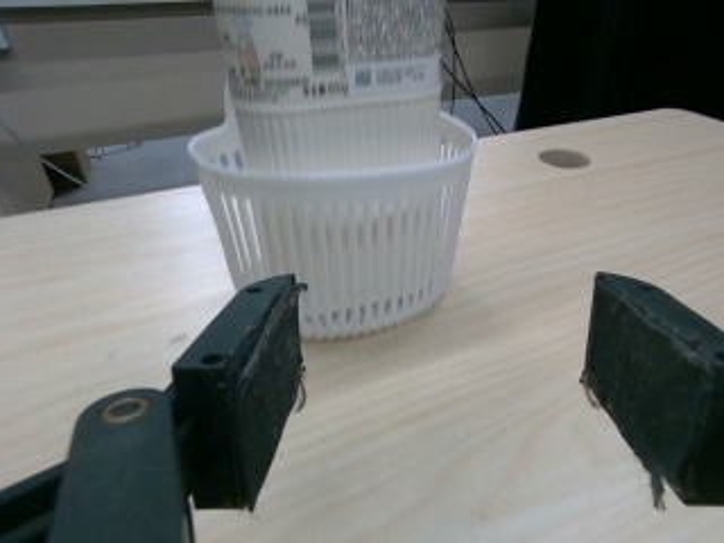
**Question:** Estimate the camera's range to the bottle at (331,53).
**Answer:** The bottle at (331,53) sits about 21.2 cm away.

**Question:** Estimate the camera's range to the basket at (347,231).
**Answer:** The basket at (347,231) sits about 22.8 cm away.

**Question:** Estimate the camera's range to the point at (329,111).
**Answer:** The point at (329,111) sits about 22.6 cm away.

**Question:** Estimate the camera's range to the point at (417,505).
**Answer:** The point at (417,505) sits about 19.0 cm away.

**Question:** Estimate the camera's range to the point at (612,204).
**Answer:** The point at (612,204) sits about 39.7 cm away.

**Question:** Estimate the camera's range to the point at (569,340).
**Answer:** The point at (569,340) sits about 27.0 cm away.

